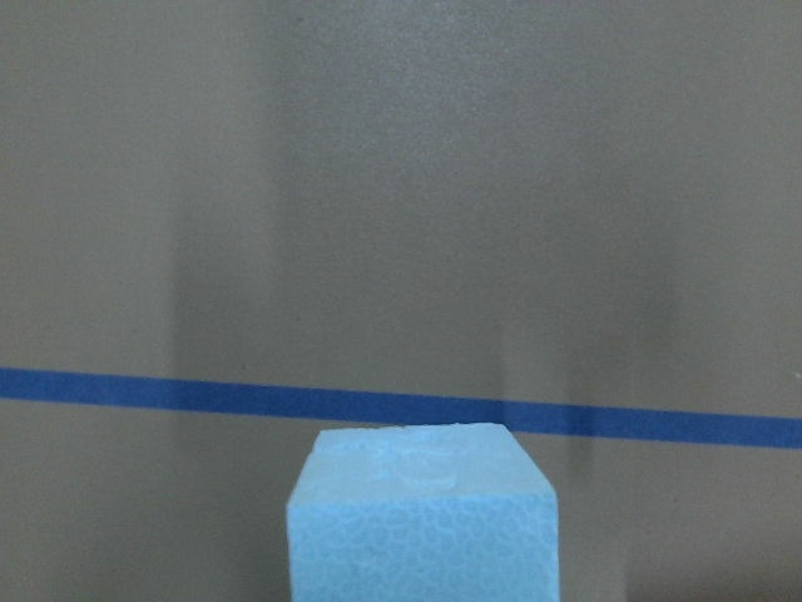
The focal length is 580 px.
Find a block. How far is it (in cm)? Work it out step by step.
Position in the image: (405, 513)
Opposite edges: (287, 512), (557, 512)
Apparent size = 557 - 287 = 270 px
Real size ≈ 5.6 cm
Depth = focal length · real size / apparent size = 580 · 5.6 / 270 = 12.0 cm
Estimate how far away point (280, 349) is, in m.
0.186
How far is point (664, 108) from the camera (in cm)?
18.2
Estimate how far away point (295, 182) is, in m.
0.183
